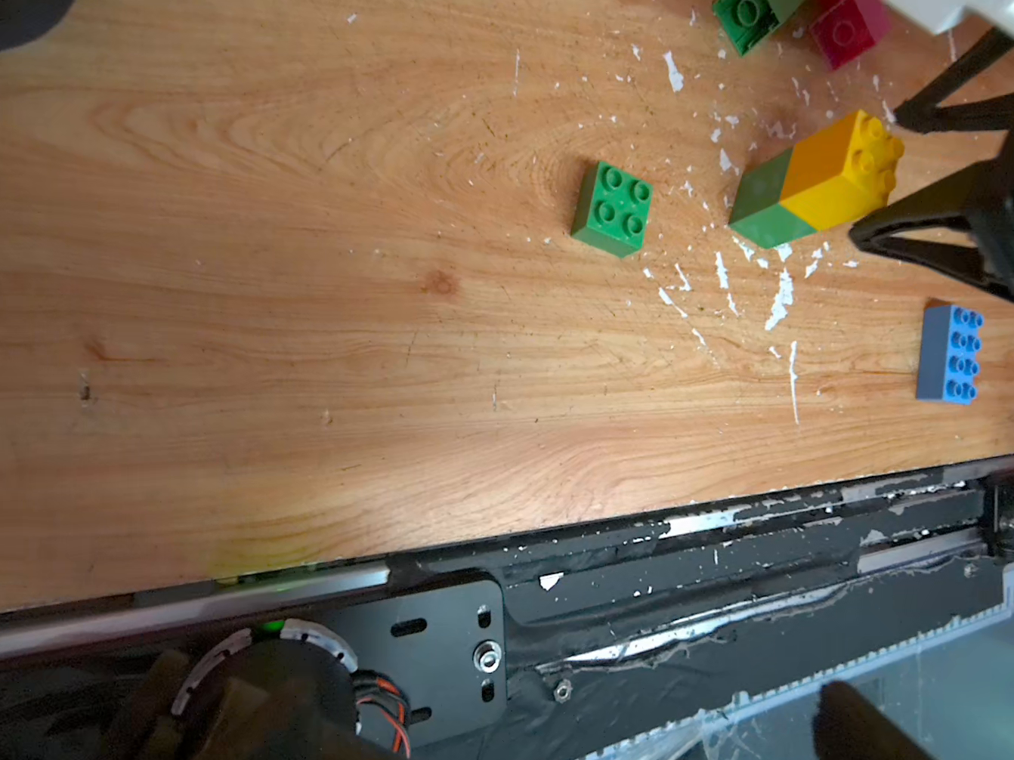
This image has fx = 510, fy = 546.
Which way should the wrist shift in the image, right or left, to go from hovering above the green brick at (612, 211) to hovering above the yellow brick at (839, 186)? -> Right
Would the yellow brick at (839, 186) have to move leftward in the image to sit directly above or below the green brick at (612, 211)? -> Yes
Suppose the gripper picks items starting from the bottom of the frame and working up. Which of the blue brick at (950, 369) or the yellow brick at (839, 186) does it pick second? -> The yellow brick
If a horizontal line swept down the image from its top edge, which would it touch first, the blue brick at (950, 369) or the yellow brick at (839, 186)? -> The yellow brick
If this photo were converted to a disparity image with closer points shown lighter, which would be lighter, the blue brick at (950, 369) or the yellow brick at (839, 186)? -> The yellow brick
